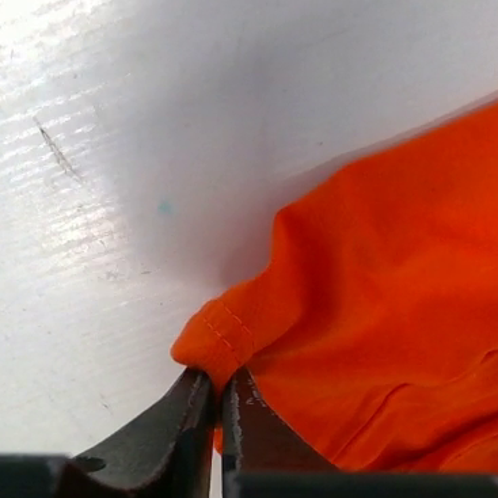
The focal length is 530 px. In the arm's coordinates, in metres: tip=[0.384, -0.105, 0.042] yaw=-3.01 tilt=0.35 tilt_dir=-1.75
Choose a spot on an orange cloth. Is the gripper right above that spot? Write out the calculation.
Orange cloth: pixel (463, 307)
Spot straight below the gripper: (215, 310)
Error right in the image ~ 0.081 m
Error up in the image ~ 0.001 m
Image right, in the arm's axes = (cos(yaw), sin(yaw)) = (cos(-3.01), sin(-3.01)) = (-0.991, -0.131)
Image up, in the arm's axes = (-sin(yaw), cos(yaw)) = (0.131, -0.991)
Move = error right * image right + error up * image up = 0.081 * (-0.991, -0.131) + 0.001 * (0.131, -0.991) = (-0.080, -0.012) m
Goal = tip + move = (0.384, -0.105) + (-0.080, -0.012) = (0.304, -0.117) m
Distance to move = sqrt((-0.080)**2 + (-0.012)**2) = 0.081 m
Lined up (within 0.02 m)? 0.081 >= 0.02, so no
